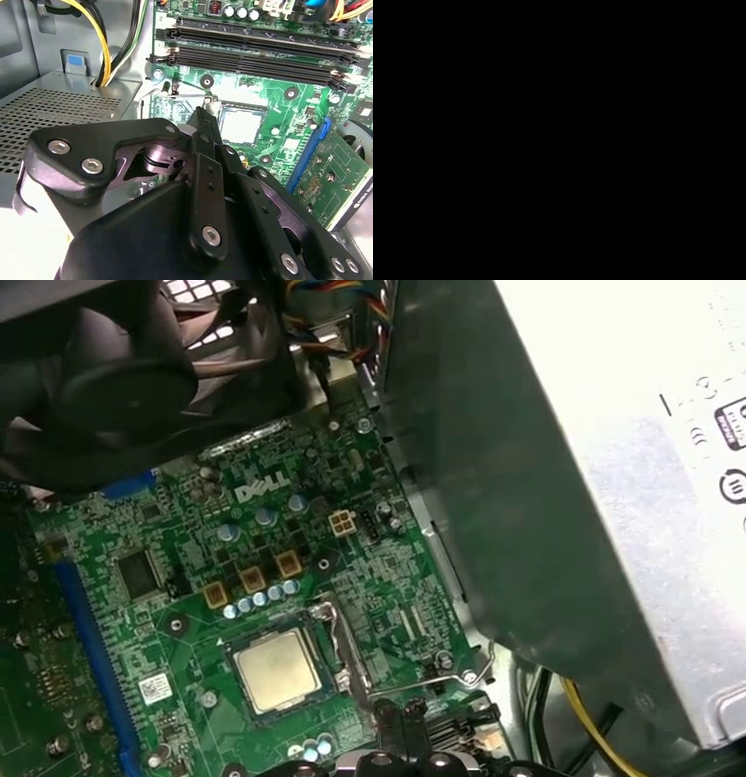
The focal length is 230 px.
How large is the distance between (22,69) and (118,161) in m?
0.168

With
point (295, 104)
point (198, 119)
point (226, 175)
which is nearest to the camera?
point (226, 175)

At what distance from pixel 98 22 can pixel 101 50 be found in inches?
2.32

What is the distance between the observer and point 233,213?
0.090 metres

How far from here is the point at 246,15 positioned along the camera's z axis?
167 millimetres

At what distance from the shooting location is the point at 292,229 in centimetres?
10.2

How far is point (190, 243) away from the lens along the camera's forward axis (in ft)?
0.200

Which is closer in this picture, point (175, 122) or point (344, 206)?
point (344, 206)

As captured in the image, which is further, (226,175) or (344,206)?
(344,206)

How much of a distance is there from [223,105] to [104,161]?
15.3cm

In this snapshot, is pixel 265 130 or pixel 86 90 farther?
pixel 265 130

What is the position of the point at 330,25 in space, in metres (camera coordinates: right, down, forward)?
(0.106, -0.083, 0.167)

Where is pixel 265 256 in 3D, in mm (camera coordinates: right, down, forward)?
(24, 35, 68)

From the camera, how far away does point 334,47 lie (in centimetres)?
15.3

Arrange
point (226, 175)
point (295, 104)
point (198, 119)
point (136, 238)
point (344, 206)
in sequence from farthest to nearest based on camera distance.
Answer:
point (295, 104) → point (344, 206) → point (198, 119) → point (226, 175) → point (136, 238)

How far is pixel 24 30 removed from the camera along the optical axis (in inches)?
7.62

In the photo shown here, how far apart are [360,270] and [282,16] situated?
0.535 feet

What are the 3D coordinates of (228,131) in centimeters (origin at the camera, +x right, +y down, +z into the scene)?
(4.1, -0.6, 22.3)

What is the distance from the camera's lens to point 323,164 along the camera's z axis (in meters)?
0.203

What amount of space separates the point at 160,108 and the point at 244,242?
0.531 feet

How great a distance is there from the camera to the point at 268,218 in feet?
0.270

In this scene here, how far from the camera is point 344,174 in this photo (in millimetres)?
176

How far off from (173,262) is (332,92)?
0.204 m
